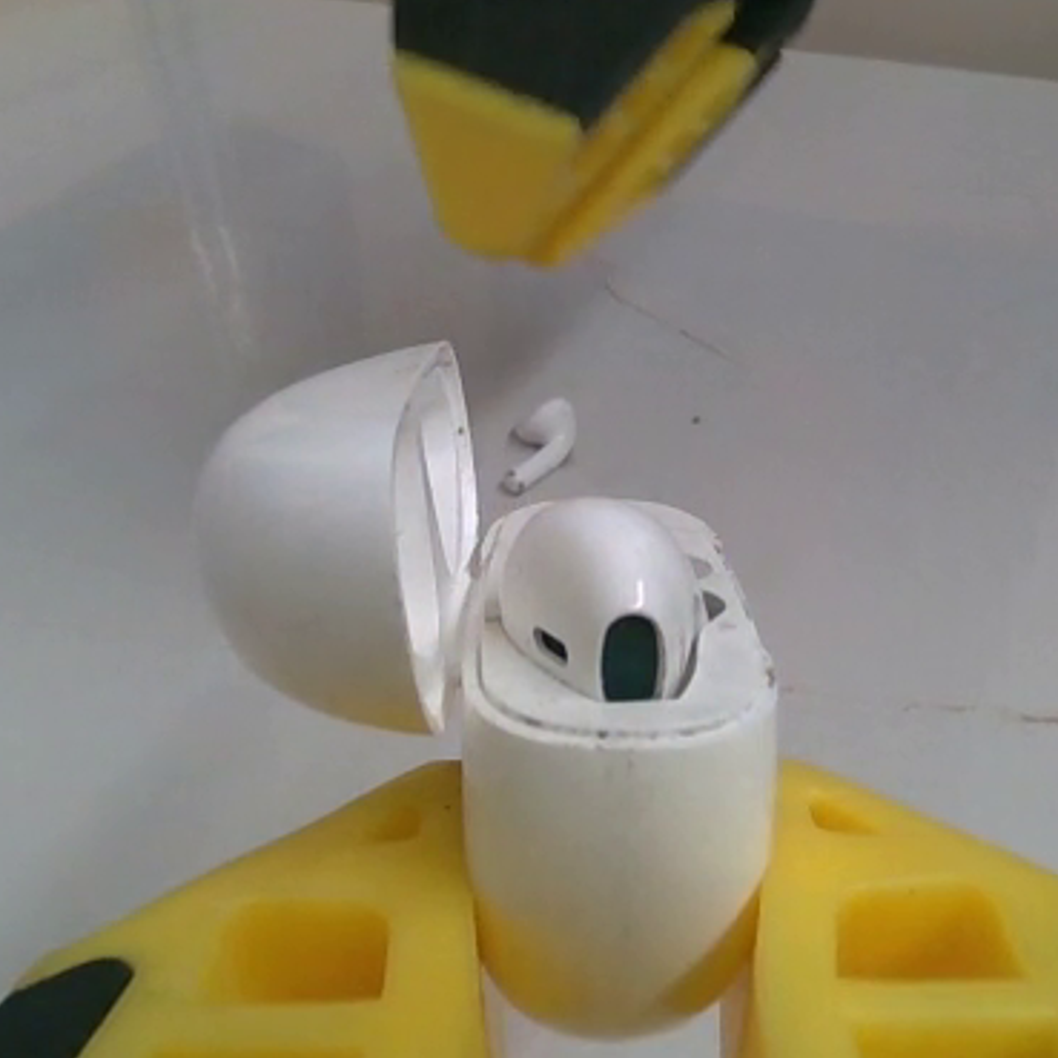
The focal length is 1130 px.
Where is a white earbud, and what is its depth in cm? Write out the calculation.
Position in the image: (594, 586)
Edges: (497, 600), (701, 600)
Apparent span = 701 - 497 = 204 px
Actual span ~ 1.3 cm
Depth = focal length * actual span / apparent span = 1130 * 1.3 / 204 = 7.2 cm
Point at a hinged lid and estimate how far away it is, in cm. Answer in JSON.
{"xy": [342, 488], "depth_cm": 6.6}
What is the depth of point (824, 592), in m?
0.261
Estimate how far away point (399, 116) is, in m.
0.521
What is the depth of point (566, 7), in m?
0.179
